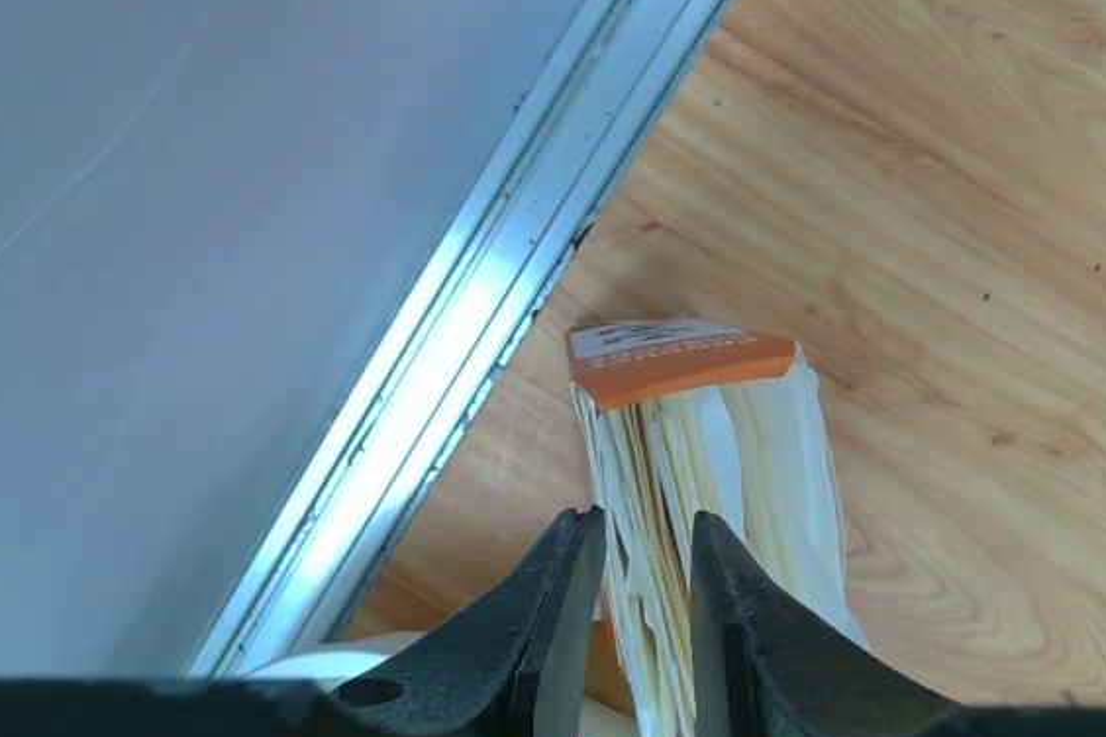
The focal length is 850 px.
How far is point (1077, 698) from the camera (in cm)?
34.6
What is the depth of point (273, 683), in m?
0.034
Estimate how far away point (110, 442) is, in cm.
19.5
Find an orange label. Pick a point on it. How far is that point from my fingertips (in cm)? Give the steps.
Where the fingertips would meet: pixel (638, 526), depth ≈ 14.9 cm
Orange label: pixel (640, 361), depth ≈ 18.9 cm
Ahead = object depth - fingertip depth = 18.9 - 14.9 = 4.0 cm
Right of the fingertips ≈ 0.0 cm
Down from the fingertips ≈ -3.2 cm
Total distance = sqrt(ahead^2 + right^2 + down^2) = sqrt(4.0^2 + 0.0^2 + (-3.2)^2) = 5.1 cm
